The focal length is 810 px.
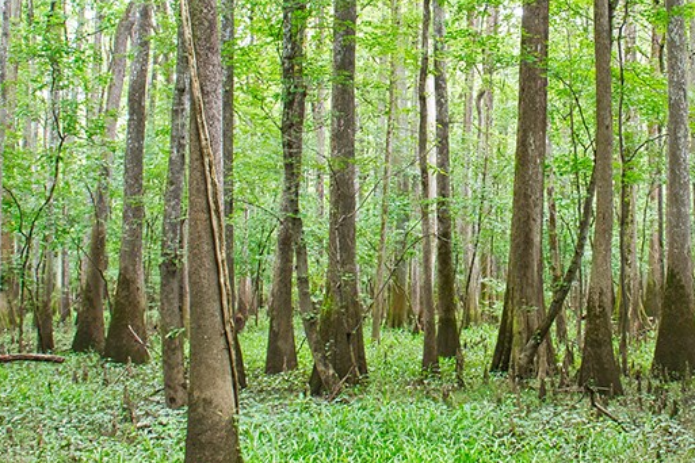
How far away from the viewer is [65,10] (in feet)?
84.8

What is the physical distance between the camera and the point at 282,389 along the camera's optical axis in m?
11.1

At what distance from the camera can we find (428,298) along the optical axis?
14.2 metres

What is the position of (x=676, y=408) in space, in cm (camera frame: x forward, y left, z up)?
(917, -380, -205)

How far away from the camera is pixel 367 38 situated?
11131mm

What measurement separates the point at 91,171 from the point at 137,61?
5.15 meters

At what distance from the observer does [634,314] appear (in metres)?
18.9

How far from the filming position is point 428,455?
6779 mm

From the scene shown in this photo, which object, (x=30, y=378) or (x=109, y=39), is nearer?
(x=30, y=378)

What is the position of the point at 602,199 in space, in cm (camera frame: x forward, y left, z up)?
(986, -319, 39)

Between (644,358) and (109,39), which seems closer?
(644,358)

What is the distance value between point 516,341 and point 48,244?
10946mm

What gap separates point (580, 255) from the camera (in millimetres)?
10591

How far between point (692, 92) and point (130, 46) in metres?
15.1

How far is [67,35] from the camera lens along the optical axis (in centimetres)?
1598

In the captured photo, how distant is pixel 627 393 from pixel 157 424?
5.65m

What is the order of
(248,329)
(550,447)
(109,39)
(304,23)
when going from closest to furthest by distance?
(550,447)
(304,23)
(248,329)
(109,39)

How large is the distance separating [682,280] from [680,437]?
4365mm

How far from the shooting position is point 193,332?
19.8 feet

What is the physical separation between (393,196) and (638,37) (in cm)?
1097

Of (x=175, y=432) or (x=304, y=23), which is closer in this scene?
(x=175, y=432)

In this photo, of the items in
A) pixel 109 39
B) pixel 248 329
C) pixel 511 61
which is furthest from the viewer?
pixel 109 39

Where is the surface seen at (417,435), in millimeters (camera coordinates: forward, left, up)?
(7731, -677, -1876)
